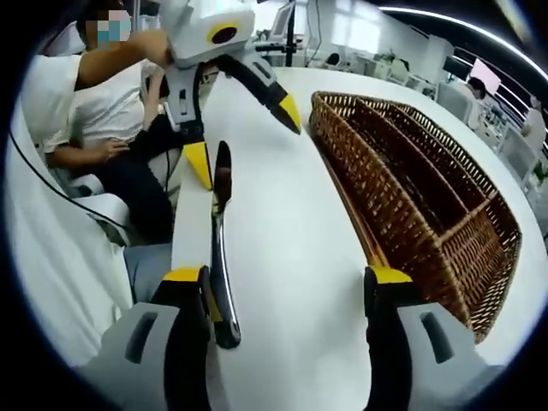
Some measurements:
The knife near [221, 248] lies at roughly 0.134 meters from the camera.
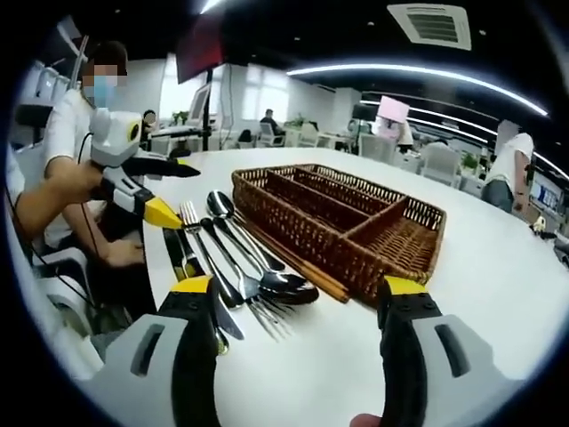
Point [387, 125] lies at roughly 2.586 meters from the camera.
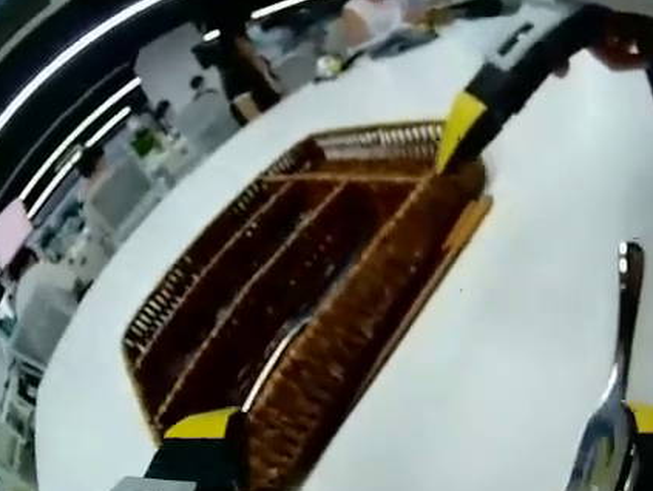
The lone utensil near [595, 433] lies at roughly 0.095 meters from the camera.
